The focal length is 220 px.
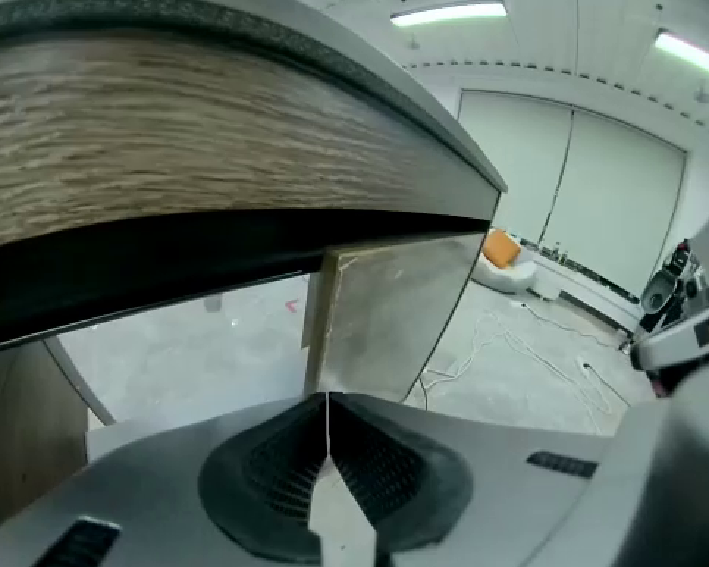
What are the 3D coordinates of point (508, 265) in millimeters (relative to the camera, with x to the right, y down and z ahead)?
(1656, -195, 2187)

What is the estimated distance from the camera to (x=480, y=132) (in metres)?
2.81

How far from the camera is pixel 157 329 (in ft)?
2.57

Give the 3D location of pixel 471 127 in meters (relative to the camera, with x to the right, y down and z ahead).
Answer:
(1.851, -2.363, 2.853)

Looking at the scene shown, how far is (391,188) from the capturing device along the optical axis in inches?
5.11

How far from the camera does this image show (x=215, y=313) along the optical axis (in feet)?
3.27

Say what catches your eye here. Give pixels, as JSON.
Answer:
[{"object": "grey upright panel", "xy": [386, 318]}]

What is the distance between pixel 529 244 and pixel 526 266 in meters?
0.95

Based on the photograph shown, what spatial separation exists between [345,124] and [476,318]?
1744 mm

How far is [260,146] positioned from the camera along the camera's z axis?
64 mm

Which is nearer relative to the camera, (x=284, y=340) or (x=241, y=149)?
(x=241, y=149)

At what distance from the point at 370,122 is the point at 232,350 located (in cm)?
97.3

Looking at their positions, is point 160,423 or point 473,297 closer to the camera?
point 160,423

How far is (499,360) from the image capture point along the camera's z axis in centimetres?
115.6

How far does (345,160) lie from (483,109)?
413.0cm

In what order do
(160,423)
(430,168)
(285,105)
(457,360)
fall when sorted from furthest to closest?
(457,360) → (160,423) → (430,168) → (285,105)

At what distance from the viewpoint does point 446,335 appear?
1284mm

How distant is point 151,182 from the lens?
0.06m
